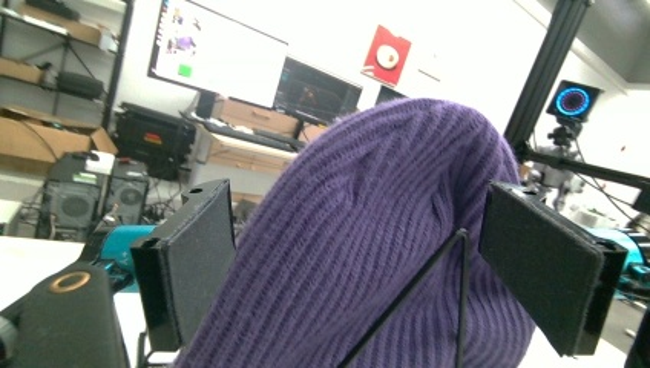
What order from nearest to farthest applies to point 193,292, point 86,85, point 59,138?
point 193,292
point 59,138
point 86,85

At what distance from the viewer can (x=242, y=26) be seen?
5.191 ft

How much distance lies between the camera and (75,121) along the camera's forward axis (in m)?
2.49

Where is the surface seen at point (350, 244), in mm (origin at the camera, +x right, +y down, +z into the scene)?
(11, 26, 139)

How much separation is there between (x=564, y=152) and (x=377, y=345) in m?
1.44

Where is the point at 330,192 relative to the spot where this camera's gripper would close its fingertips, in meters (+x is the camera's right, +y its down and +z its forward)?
(-0.008, -0.003, 0.019)

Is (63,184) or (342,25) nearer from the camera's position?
(63,184)

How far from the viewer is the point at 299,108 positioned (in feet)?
6.46

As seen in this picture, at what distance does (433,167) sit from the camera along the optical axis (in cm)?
15.7

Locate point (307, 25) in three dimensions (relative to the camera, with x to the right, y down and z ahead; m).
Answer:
(-0.149, -1.429, 3.008)

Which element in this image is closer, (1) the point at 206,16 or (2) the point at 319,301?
(2) the point at 319,301

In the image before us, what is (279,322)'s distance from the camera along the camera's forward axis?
128 mm

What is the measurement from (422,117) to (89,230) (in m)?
1.48

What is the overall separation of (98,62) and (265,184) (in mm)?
1787

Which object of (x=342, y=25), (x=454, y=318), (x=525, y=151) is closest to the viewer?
(x=454, y=318)

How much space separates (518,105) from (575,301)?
158.9 cm

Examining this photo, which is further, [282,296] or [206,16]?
[206,16]

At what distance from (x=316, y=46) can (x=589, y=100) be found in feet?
7.89

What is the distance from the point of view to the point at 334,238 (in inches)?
5.25

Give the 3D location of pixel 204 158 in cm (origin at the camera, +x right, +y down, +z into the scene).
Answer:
(-62.6, -12.5, 174.5)

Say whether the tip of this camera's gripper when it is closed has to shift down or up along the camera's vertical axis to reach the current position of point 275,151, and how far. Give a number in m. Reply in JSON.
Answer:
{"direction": "up", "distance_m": 0.153}

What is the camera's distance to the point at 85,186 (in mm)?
1208

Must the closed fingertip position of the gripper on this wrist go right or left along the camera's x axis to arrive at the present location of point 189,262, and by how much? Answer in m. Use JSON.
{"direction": "left", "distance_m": 0.040}

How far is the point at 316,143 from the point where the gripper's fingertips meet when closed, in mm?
38

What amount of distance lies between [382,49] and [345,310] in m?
3.57

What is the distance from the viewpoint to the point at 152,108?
2.77 meters

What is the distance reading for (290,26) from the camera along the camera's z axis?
295.9 centimetres
